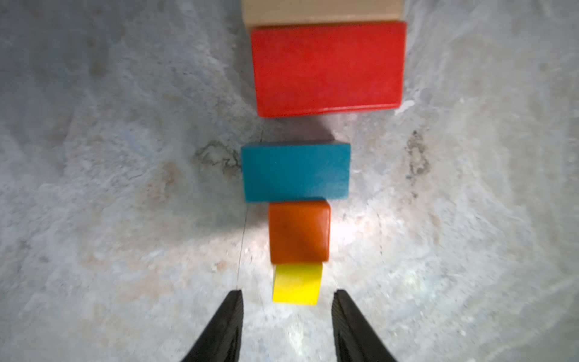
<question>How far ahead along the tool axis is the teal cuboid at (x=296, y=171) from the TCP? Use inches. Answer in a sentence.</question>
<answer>The gripper's remaining advance to be level with the teal cuboid at (x=296, y=171) is 1 inch.</answer>
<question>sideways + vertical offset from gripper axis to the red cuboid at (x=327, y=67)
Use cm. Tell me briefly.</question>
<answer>You'd move 2 centimeters right and 9 centimeters up.</answer>
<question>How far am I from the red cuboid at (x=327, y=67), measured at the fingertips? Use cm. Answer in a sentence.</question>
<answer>The gap from the gripper tips to the red cuboid at (x=327, y=67) is around 10 centimeters.</answer>
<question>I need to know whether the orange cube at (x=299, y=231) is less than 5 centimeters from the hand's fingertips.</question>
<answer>Yep.</answer>
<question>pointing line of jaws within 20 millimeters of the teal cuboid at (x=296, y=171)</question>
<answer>Nope.</answer>
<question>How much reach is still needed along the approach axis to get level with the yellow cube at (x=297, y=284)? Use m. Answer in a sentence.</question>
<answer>Along the gripper's pointing direction, the yellow cube at (x=297, y=284) lies ahead of the fingertips by 0.01 meters.</answer>
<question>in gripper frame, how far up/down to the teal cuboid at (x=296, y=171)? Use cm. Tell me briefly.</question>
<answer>Go 5 centimeters up.</answer>
